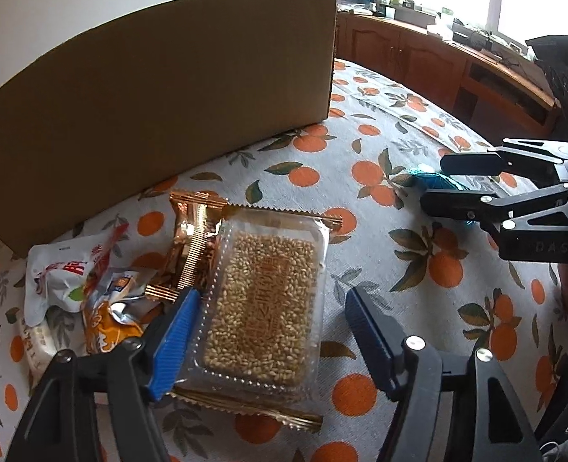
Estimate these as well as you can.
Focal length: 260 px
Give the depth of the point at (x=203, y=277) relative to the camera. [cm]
It's roughly 12.0 cm from the lens.

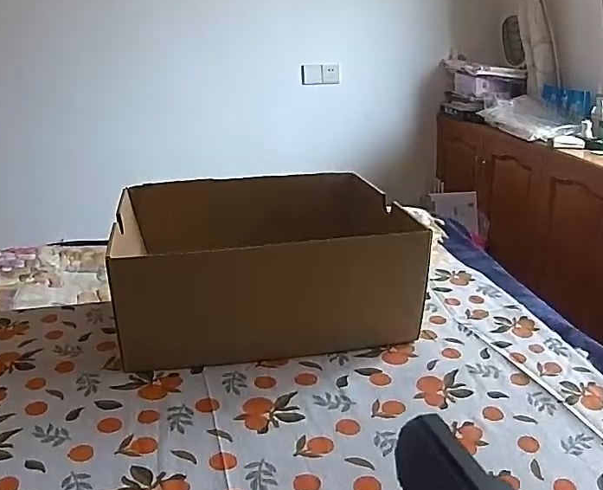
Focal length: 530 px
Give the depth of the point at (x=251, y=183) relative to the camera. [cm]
It's roughly 67.9 cm from the lens.

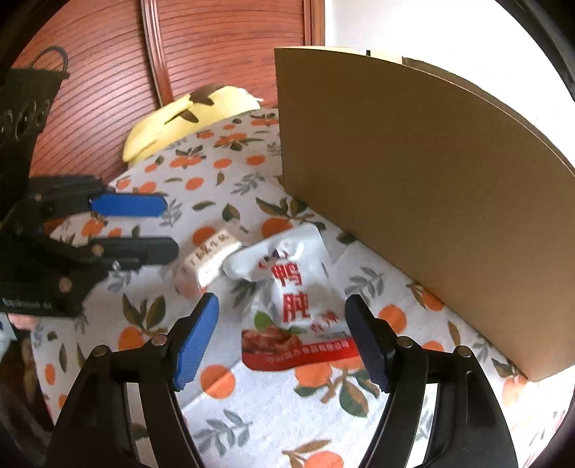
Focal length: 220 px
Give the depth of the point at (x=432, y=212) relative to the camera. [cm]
It's roughly 9.3 cm from the lens.

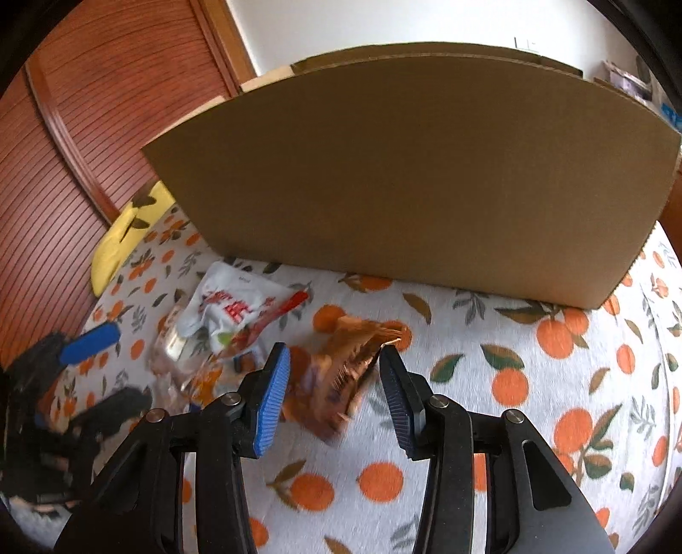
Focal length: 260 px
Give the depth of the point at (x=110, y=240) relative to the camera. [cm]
It's roughly 44.0 cm from the lens.

